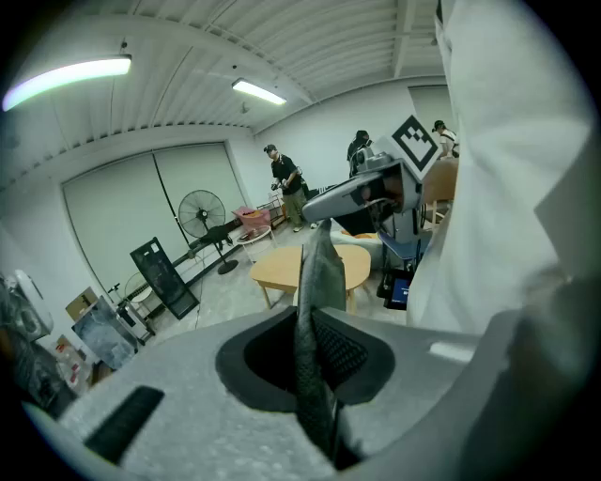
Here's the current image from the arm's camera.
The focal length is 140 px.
How far away does pixel column 404, row 150 sit from the point where this was shot? [meters] Just the number. Answer: 0.12
How far away does pixel column 215, row 178 sit from the point where this was shot? [meters] Just the number. Answer: 2.99
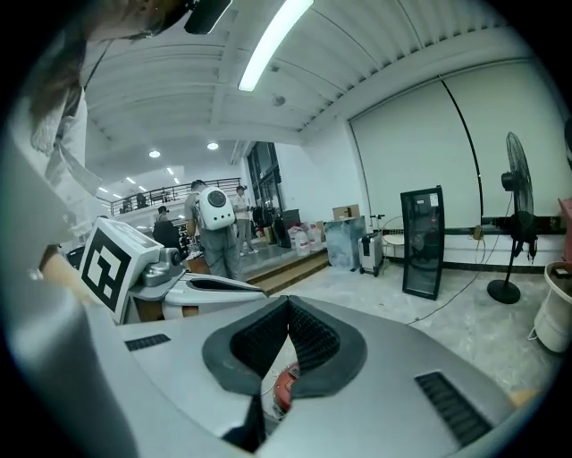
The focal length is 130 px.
How far away does pixel column 297, row 263 sit from the point where this was shot? [meters] Just the number. Answer: 2.43
How far away does pixel column 399, row 146 sit from the point where this was shot? [meters] Just the number. Answer: 1.55
